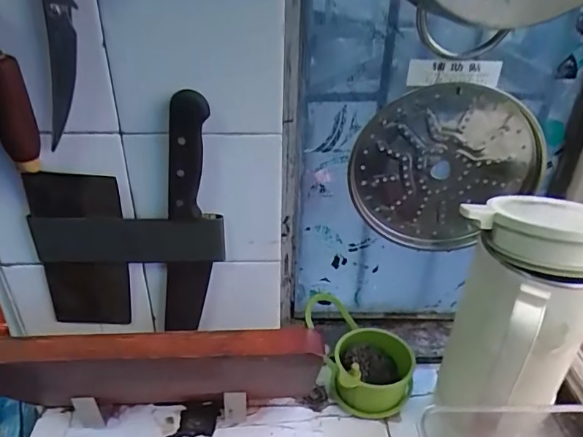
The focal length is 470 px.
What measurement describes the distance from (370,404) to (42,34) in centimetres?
53.7

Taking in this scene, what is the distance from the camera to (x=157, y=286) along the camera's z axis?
0.540 m

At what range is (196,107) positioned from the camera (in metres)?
0.409

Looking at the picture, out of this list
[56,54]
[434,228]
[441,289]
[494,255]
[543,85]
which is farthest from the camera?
[441,289]

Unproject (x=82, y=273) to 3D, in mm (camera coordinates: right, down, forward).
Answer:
(-227, 60, 511)

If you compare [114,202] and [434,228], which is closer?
[114,202]

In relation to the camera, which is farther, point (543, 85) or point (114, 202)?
point (543, 85)

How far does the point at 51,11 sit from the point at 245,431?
505mm

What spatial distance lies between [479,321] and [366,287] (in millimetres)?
204

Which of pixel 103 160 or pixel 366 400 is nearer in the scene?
pixel 103 160

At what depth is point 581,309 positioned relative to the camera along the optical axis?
0.474 metres

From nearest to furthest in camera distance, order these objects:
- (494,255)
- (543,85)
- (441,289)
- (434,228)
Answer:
(494,255), (543,85), (434,228), (441,289)

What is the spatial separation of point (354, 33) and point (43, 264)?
2.120ft

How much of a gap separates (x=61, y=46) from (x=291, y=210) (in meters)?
0.301

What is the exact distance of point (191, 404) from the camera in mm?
617

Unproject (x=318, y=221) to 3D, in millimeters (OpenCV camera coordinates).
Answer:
(38, 4, 647)

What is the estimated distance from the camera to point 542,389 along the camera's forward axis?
505mm

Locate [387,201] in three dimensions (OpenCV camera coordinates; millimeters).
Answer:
(128, -23, 626)

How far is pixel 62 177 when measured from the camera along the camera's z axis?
440 millimetres

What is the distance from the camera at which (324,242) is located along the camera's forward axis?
670 millimetres

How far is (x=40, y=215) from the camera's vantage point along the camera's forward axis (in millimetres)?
457

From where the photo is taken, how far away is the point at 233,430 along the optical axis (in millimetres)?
593

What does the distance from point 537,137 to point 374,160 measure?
0.191 metres
